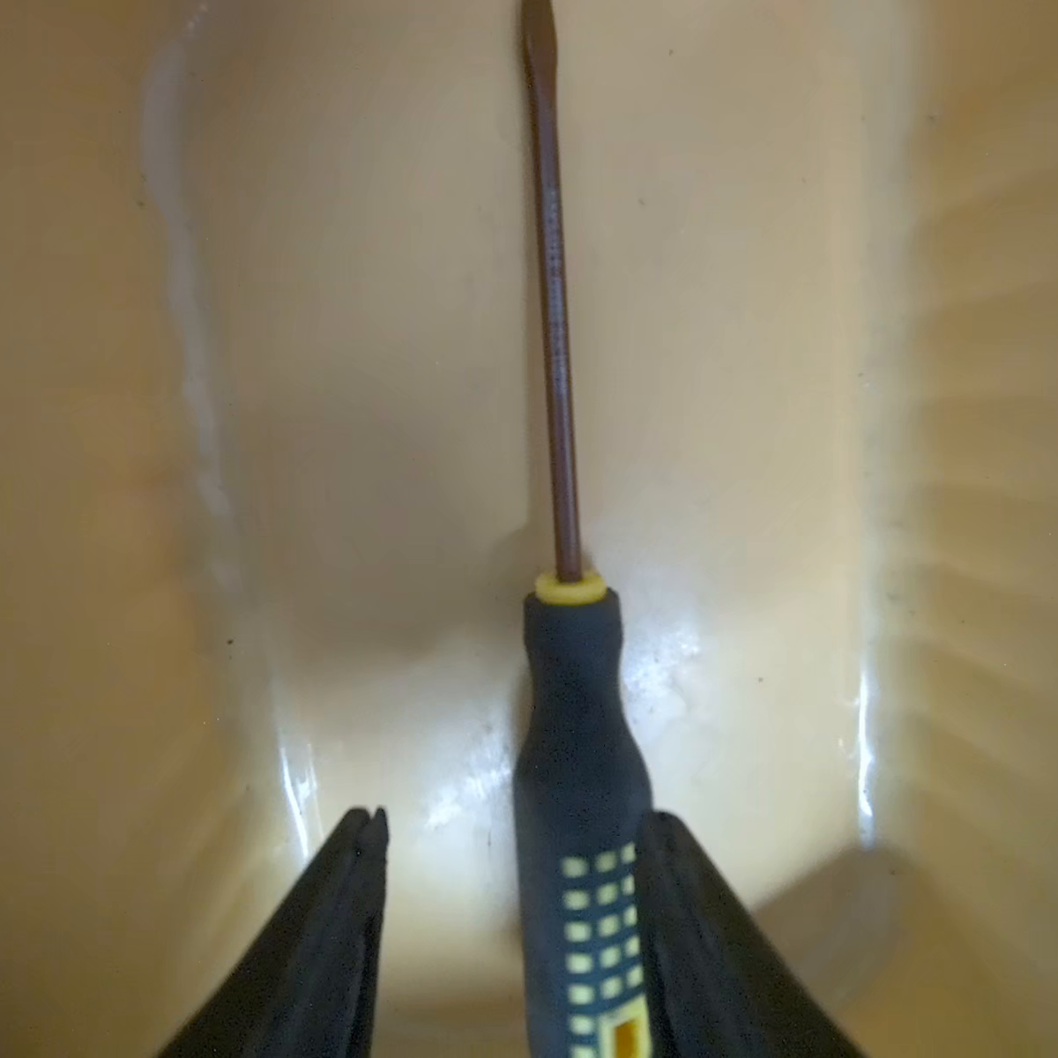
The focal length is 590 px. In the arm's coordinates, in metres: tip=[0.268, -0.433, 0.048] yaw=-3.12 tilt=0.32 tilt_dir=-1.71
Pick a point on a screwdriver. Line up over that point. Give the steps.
Screwdriver: pixel (583, 780)
Where the gripper would land: (505, 743)
Gap right in the picture ≈ 0.015 m
Gap up in the picture ≈ -0.003 m
Picture right, in the arm's axes = (cos(yaw), sin(yaw)) = (cos(-3.12), sin(-3.12)) = (-1.000, -0.022)
Picture up, in the arm's axes = (-sin(yaw), cos(yaw)) = (0.022, -1.000)
Move = gap right * picture right + gap up * picture up = 0.015 * (-1.000, -0.022) + (-0.003) * (0.022, -1.000) = (-0.015, 0.003) m
Target = tip + move = (0.268, -0.433) + (-0.015, 0.003) = (0.253, -0.430) m
Length of the move = sqrt((-0.015)^2 + 0.003^2) = 0.015 m
Lined up before the move (within 0.02 m)? 0.015 < 0.02, so yes
